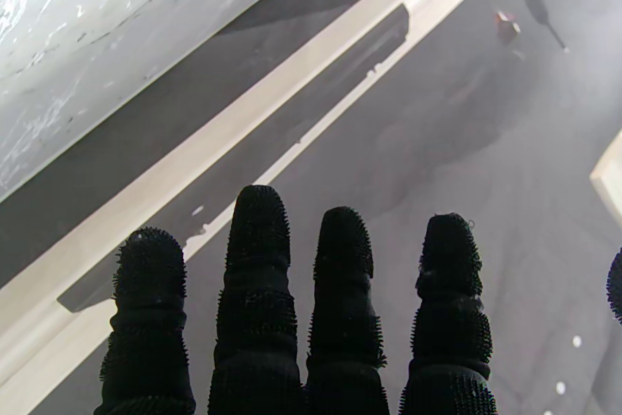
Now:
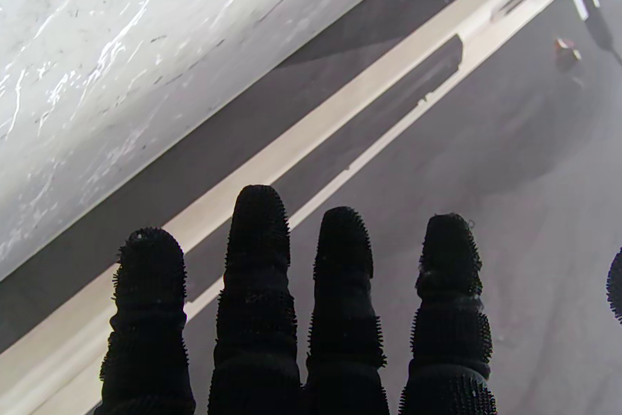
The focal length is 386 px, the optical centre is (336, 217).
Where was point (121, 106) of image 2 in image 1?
[39, 66]
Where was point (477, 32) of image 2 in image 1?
[422, 2]
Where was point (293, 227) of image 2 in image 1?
hidden
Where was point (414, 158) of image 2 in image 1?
[366, 130]
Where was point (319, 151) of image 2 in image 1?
[268, 124]
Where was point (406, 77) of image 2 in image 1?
[354, 47]
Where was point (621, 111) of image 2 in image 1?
[557, 83]
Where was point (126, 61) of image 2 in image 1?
[40, 10]
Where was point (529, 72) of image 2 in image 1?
[473, 44]
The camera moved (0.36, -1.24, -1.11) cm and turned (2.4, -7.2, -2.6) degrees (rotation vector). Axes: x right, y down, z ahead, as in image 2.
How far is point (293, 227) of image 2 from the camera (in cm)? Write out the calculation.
Same point in image 1: hidden, so can't triangulate
Depth by eye ≈ 48.4 cm
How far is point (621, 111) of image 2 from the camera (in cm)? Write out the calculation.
Same point in image 1: (557, 83)
Lens distortion: small
Corrected for the turn = (557, 83) rotated by (-2.4, 7.2, 2.6) degrees = (629, 102)
Parallax in y = 102 - 111 = -9 px, too small to triangulate
Depth by eye ≈ 67.7 cm
